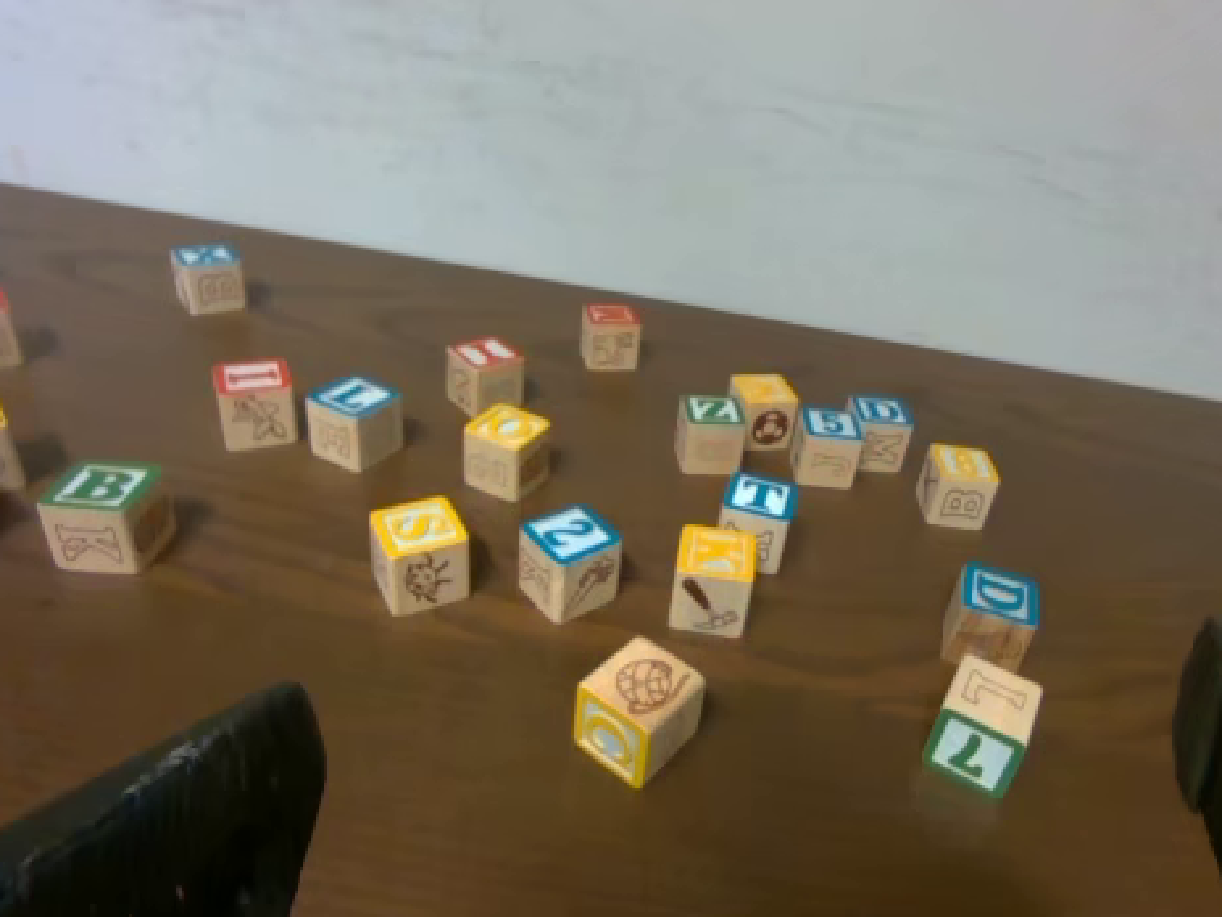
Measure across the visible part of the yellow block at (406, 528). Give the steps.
Real size: about 2.9 cm
Edges: (377, 535), (456, 518)
Apparent size = sqrt((456 - 377)^2 + (535 - 518)^2) = 81 px
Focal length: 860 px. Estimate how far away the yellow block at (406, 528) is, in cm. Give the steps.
Distance from the camera = focal length * real size / apparent size = 860 * 2.9 / 81 = 30.8 cm
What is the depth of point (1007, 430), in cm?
53.8
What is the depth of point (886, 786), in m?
0.294
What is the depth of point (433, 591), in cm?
32.4
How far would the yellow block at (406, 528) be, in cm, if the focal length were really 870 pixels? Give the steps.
Distance from the camera = focal length * real size / apparent size = 870 * 2.9 / 81 = 31.1 cm
